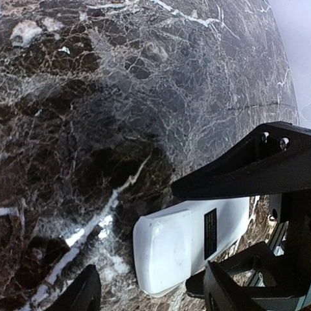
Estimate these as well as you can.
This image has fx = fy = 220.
camera distance: the black label located at (210, 233) less than the remote control located at (169, 249)? (Y/N) -> N
How far do you reckon the point at (81, 198) is from the remote control located at (169, 249)? -> 5.7 cm
Which of the point at (67, 134) and the point at (291, 53) is the camera farther from? -> the point at (291, 53)
In this image, is the point at (127, 98) over 23 cm away from the camera? (Y/N) -> N
The point at (90, 201): more than 6 cm from the lens or not? (Y/N) -> Y
What is the distance between the point at (90, 201) and the point at (136, 195), measured point to point? -> 3.0 cm
Need to know if the point at (140, 40) is further from the camera than the point at (81, 198). (Y/N) -> Y
depth of the point at (136, 195) -> 12.9 cm
